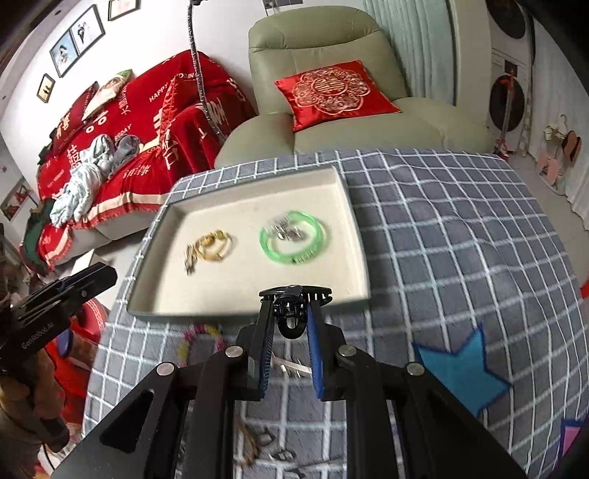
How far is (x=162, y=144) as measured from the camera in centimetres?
73.3

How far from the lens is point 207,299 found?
253 mm

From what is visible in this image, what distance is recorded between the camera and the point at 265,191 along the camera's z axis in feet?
1.11

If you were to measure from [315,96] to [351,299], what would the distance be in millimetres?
808

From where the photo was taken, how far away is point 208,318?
21.2 cm

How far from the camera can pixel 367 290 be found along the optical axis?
0.609 feet

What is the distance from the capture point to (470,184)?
0.892 ft

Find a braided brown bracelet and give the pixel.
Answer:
(250, 446)

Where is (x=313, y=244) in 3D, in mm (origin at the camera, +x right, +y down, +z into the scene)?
(28, -9, 255)

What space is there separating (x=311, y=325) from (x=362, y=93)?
0.90 meters

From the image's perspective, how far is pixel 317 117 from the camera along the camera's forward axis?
0.69 m

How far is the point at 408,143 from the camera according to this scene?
53.3cm

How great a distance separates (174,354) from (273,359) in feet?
0.40

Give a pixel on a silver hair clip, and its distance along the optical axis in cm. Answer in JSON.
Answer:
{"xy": [291, 366], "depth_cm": 19.0}

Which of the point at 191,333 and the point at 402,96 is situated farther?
the point at 402,96

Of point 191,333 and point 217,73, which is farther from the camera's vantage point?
point 217,73

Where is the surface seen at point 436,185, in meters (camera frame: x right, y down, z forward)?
(0.227, -0.102, 0.284)

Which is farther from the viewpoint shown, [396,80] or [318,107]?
[396,80]

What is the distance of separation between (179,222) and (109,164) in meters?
1.25
